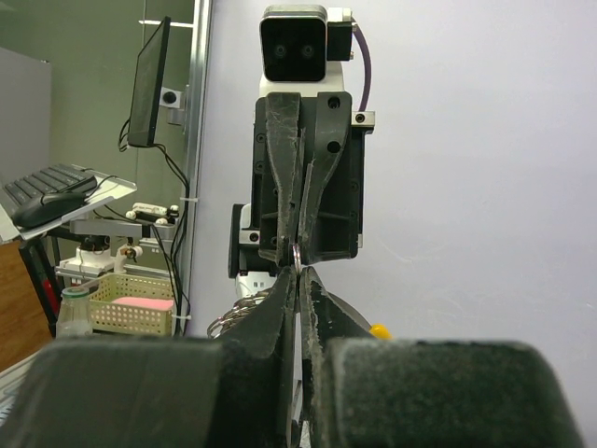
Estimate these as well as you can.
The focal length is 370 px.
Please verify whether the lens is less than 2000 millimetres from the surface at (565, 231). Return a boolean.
True
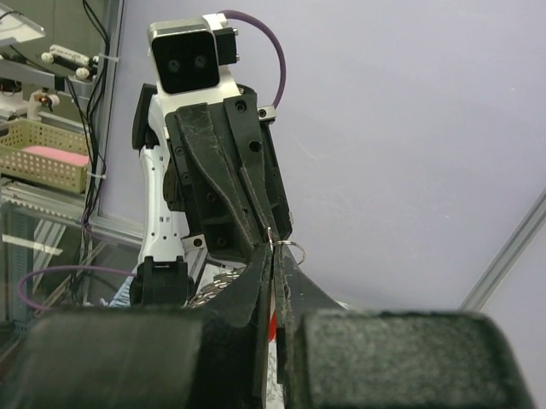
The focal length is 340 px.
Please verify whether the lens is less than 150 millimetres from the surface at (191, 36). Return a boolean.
False
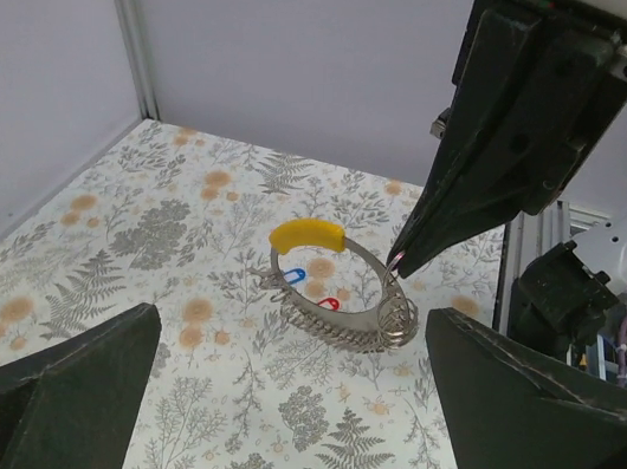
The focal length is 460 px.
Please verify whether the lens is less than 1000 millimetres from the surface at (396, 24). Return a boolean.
True
